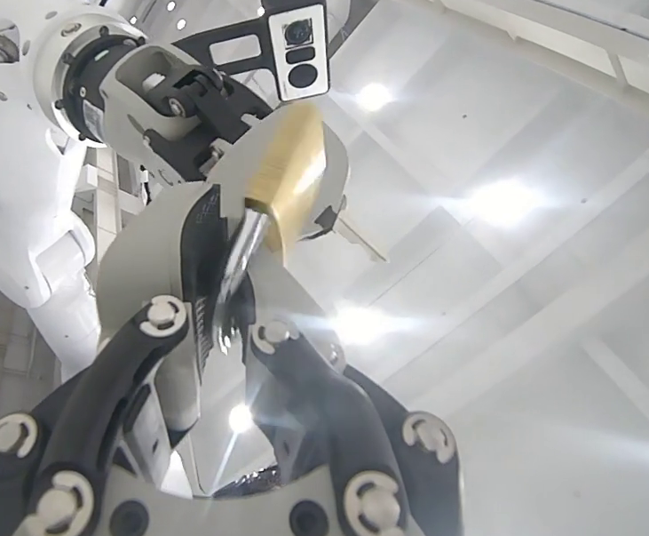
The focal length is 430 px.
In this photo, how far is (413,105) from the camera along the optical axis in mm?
7314

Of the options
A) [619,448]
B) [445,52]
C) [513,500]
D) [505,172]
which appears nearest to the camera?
[619,448]

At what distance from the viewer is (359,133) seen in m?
7.782

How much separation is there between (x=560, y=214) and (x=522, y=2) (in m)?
2.739

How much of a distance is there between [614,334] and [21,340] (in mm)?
9570

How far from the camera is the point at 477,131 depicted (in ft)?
21.969

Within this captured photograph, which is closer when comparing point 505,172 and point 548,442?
point 548,442

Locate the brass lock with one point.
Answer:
(288,173)

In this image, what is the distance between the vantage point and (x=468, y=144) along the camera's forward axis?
6.752m

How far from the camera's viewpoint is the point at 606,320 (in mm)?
5477

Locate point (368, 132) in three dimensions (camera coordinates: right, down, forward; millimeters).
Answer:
(765, -2361, 7591)

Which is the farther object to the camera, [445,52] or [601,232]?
[445,52]

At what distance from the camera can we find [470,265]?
6.596 m

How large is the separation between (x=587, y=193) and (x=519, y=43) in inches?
88.15

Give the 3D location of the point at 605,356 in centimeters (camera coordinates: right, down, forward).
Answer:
(305.6, 96.2, 537.5)

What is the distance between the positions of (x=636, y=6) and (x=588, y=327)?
371.0cm

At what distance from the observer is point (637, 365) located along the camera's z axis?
17.256ft

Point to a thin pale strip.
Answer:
[361, 239]

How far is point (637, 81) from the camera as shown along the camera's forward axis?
5328mm
